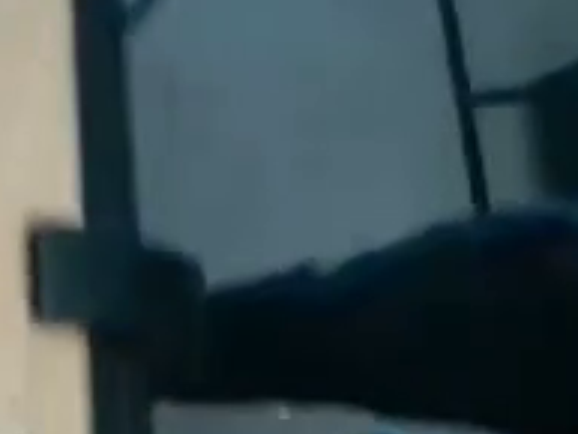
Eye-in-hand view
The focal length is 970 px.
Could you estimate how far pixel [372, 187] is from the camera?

Pixel [372, 187] sits about 189.2 cm away.

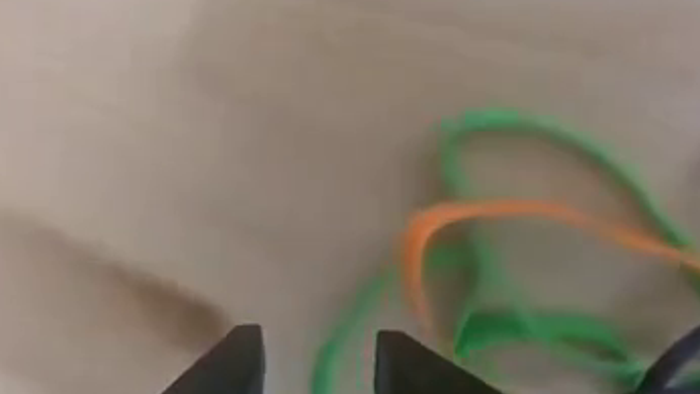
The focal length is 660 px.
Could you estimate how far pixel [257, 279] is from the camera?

Pixel [257, 279] sits about 13.9 cm away.

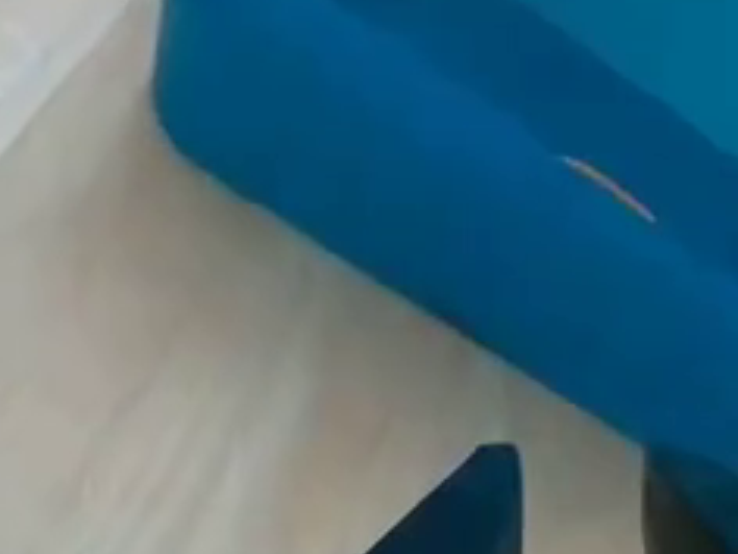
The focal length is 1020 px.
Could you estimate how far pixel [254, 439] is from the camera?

Pixel [254, 439] sits about 20.2 cm away.

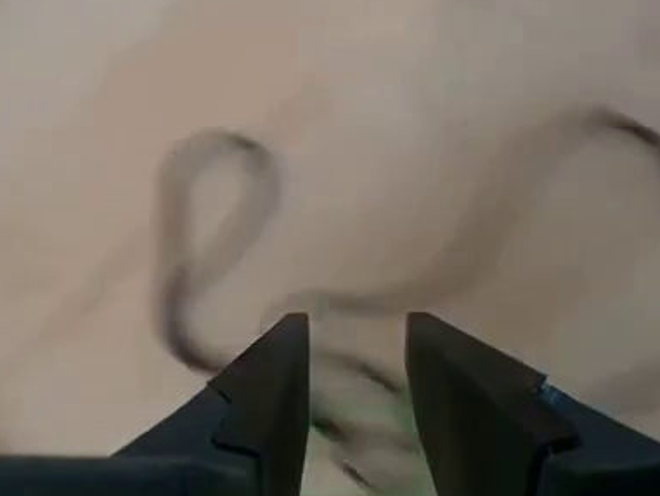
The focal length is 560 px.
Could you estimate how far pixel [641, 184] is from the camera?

Pixel [641, 184] sits about 14.7 cm away.

